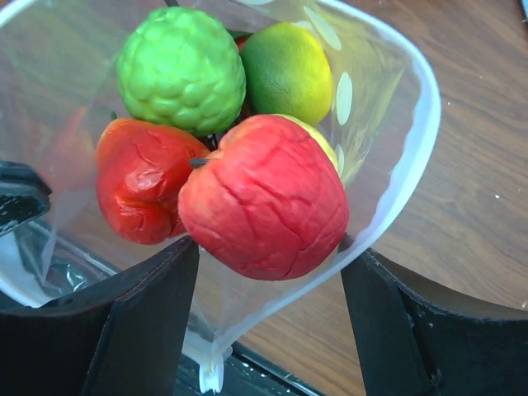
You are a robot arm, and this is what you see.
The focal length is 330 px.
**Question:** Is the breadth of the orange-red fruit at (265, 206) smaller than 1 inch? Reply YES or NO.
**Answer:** NO

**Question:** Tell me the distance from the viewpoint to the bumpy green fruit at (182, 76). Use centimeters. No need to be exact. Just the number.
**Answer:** 17

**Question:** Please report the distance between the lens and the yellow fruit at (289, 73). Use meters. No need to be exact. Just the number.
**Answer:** 0.19

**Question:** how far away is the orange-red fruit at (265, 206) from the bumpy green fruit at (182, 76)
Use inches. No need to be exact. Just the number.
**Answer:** 4

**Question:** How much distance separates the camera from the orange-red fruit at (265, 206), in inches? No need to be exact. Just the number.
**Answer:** 4

